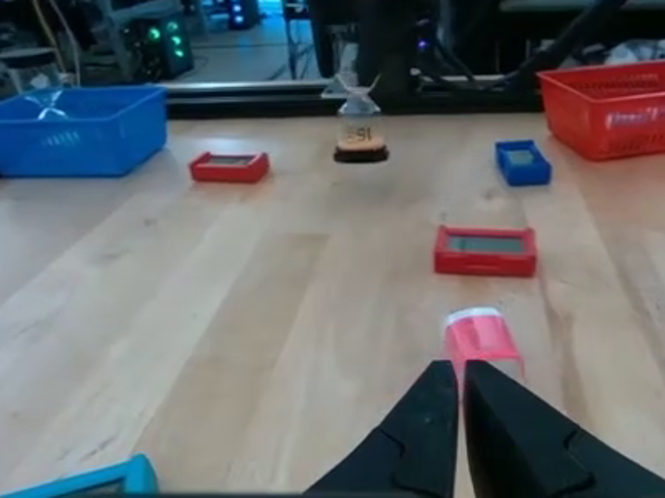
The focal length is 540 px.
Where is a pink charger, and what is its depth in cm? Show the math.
Position in the image: (479, 338)
Edge pixels: (448, 354), (512, 338)
Size in the image = sqrt((512 - 448)^2 + (354 - 338)^2) = 66 px
Actual size: about 3.0 cm
Distance = focal length * actual size / size in the image = 540 * 3.0 / 66 = 24.5 cm
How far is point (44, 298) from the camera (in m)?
0.334
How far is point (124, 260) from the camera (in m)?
0.370
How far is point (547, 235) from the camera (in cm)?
37.0
